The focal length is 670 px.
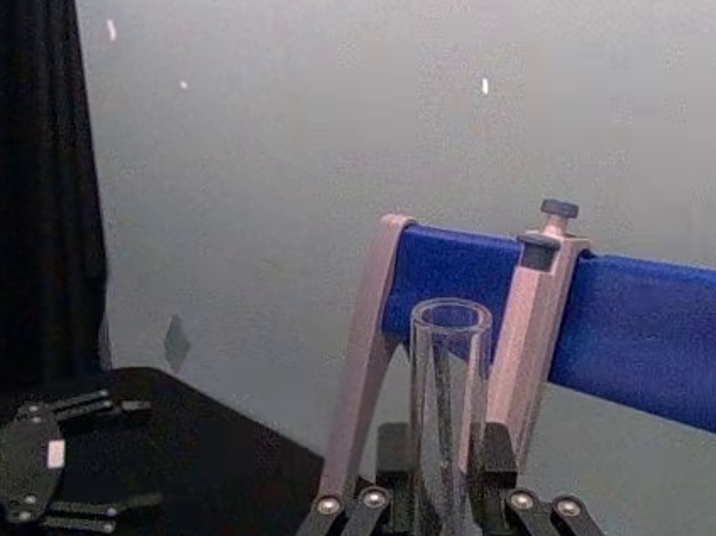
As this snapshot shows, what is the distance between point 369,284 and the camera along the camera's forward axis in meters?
0.423

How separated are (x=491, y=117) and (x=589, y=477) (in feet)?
0.882

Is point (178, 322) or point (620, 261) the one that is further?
point (178, 322)

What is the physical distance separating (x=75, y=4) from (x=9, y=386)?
0.559m

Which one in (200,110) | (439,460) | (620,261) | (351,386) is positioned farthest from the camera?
(200,110)

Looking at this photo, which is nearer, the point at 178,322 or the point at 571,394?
the point at 571,394

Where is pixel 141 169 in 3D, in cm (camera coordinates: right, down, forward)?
(-28.5, -13.1, 90.0)

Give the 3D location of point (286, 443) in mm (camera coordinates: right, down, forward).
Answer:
(-73, 184, 716)

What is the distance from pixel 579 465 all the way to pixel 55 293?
79.1cm

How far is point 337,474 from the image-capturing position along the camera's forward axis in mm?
422

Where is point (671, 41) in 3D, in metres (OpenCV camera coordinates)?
(0.188, -0.136, 0.378)

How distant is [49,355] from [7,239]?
177mm

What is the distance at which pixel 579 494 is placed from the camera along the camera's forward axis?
18.70 inches

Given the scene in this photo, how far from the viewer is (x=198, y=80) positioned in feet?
2.520

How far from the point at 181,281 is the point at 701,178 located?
0.649m

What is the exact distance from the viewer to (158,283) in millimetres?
911

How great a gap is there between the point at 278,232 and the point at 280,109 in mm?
127

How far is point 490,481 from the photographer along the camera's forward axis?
5.66 inches

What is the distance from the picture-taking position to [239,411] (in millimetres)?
802

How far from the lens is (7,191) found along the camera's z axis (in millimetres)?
966

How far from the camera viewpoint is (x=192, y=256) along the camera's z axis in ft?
2.747

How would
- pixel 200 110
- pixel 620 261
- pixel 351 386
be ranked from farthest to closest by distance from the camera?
pixel 200 110 → pixel 351 386 → pixel 620 261
